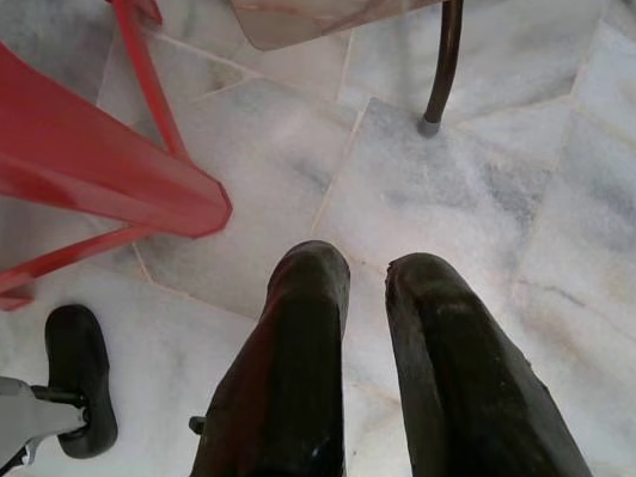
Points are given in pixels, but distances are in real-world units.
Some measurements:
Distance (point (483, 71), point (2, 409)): 68 centimetres
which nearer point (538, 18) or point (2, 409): Point (2, 409)
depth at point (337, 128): 67 centimetres
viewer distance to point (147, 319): 66 centimetres
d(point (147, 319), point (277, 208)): 23 centimetres
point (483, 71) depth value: 67 centimetres
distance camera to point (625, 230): 66 centimetres
